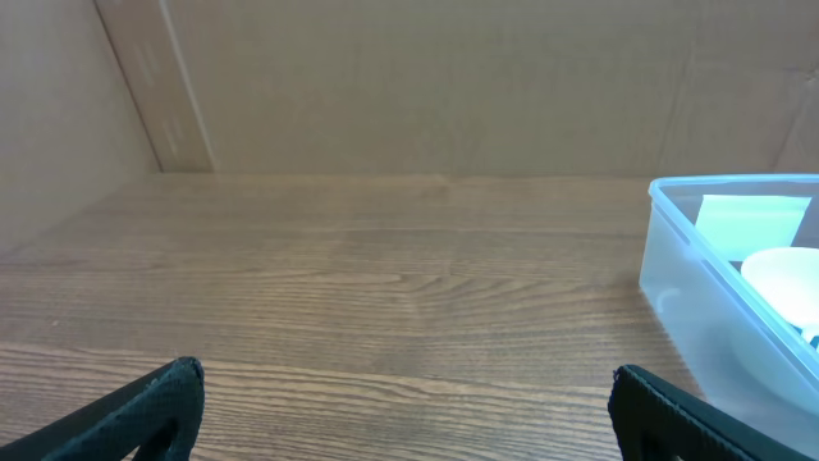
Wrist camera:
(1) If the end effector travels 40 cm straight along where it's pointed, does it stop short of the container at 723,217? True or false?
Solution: False
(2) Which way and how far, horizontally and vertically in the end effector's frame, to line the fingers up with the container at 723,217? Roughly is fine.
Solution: Right: 26 cm and down: 7 cm
